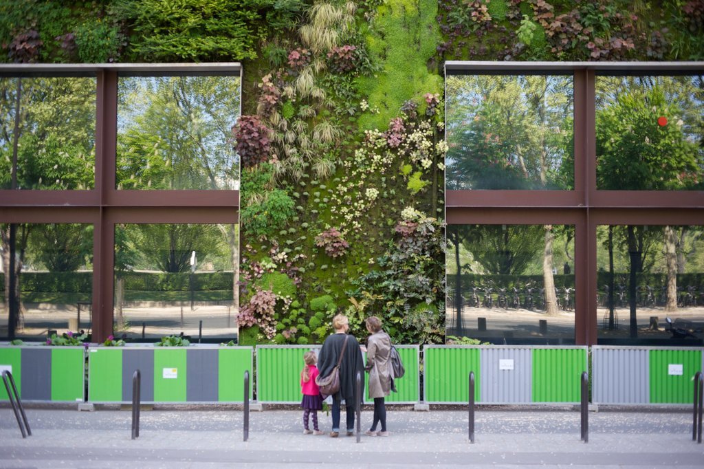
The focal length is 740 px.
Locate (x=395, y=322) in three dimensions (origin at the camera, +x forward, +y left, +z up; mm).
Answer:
(13219, -785, -1589)

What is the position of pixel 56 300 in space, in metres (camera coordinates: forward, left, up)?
(13.66, 5.49, -1.22)

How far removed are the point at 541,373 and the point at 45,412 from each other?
840 cm

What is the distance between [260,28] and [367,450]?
7.99m

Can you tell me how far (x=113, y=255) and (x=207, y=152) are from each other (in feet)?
8.51

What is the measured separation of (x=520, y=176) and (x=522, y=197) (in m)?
0.41

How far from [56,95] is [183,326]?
16.4ft

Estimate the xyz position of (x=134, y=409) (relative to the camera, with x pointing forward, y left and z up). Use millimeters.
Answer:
(10219, 3025, -2432)

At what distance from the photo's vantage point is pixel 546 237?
1367cm

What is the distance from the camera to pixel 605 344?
13.4 metres

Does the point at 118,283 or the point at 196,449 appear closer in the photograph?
the point at 196,449

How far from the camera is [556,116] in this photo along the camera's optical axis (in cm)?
1381

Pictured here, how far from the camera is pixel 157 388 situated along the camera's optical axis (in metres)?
12.3

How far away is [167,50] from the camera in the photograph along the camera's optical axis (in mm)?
13500

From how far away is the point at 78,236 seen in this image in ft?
44.9

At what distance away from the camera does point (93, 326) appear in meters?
13.5

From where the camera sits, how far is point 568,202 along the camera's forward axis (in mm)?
13578

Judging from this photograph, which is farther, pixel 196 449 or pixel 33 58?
pixel 33 58

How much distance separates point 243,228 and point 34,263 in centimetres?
393

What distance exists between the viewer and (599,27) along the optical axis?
13.5 metres
